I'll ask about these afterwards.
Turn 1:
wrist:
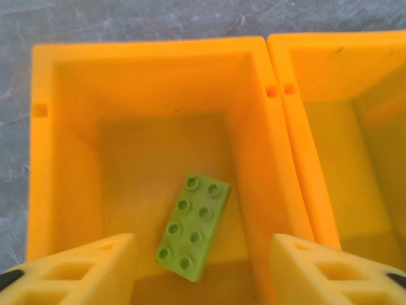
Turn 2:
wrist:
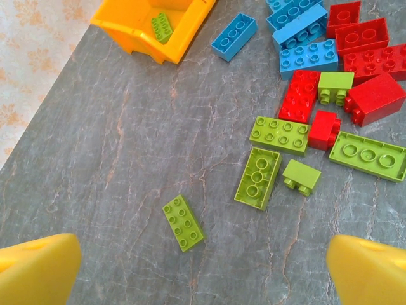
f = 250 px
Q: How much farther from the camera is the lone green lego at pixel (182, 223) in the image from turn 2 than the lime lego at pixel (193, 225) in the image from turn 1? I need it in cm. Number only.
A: 14.6
